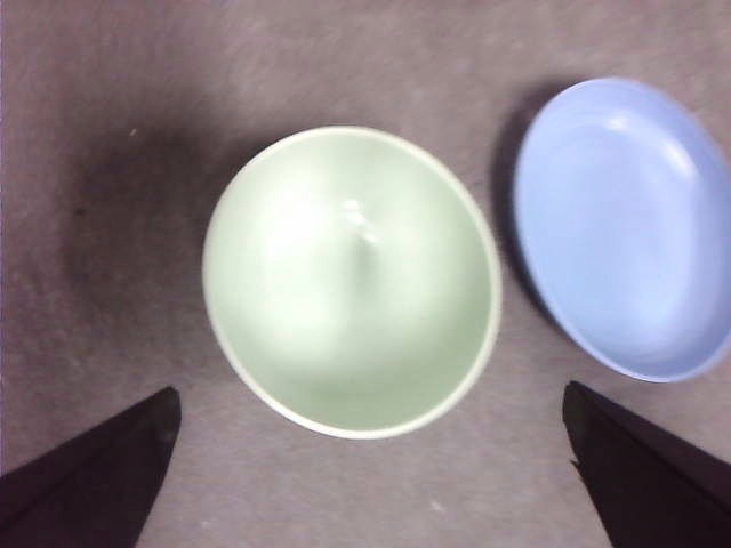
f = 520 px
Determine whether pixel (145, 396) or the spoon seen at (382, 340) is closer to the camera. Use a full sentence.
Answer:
No spoon in view, so I can't say.
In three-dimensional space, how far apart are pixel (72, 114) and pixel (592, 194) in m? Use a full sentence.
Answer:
From pixel (72, 114) to pixel (592, 194) it is 0.307 m.
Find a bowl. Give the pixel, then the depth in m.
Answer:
(352, 280), 0.277 m
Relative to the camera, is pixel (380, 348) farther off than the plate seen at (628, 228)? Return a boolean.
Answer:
False
